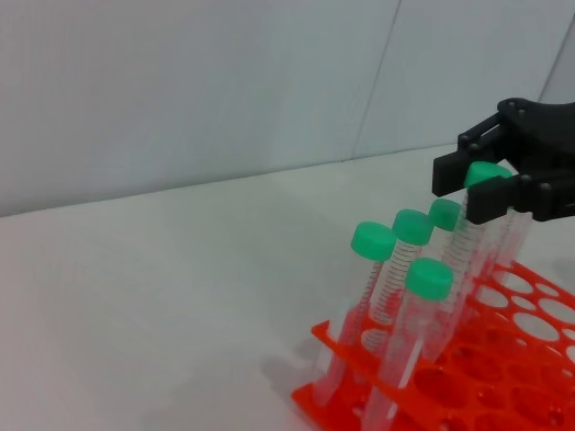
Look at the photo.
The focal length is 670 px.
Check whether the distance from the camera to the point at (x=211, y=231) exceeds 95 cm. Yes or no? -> No.
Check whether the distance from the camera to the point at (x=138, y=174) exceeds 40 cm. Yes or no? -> Yes.
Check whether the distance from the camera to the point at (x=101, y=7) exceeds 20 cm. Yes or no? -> Yes.
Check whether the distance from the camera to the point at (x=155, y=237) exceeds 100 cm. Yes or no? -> No.
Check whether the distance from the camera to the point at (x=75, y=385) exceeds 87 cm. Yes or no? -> No.
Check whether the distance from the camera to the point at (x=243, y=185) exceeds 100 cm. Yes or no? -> No.
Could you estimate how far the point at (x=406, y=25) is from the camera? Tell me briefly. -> I'd say 69.7 cm.
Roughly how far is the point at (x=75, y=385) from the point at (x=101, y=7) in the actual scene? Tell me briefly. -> The distance is about 26.3 cm.
